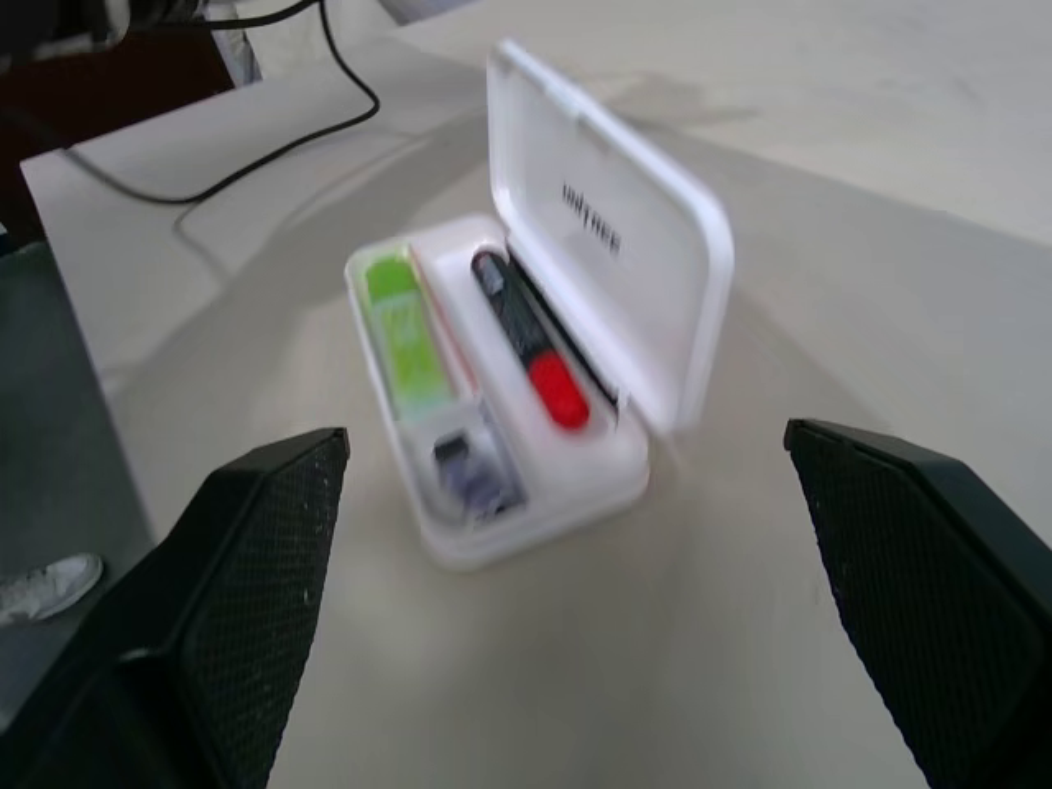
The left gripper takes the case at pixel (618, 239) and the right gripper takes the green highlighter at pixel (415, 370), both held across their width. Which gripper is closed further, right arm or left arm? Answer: right arm
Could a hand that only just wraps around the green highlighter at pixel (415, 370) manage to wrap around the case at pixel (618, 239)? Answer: no
